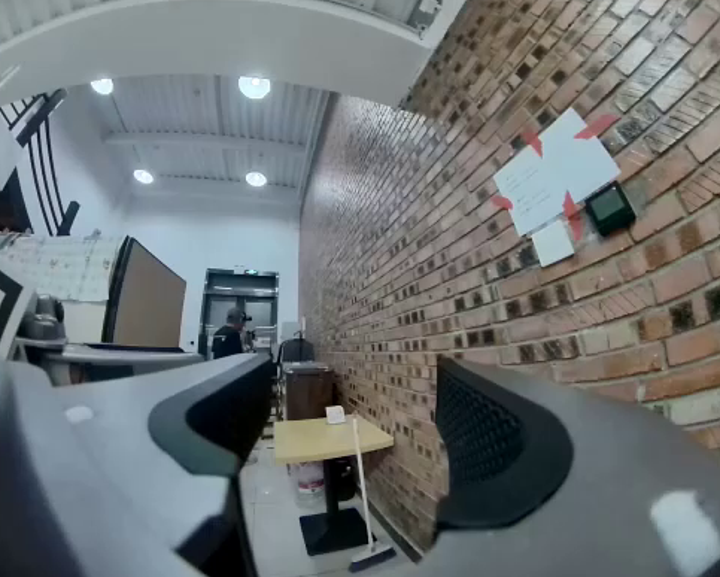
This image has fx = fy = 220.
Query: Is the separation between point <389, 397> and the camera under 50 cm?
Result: No
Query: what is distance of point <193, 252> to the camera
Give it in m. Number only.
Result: 4.94
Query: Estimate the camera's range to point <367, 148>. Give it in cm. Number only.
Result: 145
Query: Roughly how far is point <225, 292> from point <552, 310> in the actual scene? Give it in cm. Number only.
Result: 610
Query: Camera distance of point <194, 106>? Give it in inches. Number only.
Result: 117
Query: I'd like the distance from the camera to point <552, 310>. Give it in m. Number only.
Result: 0.44
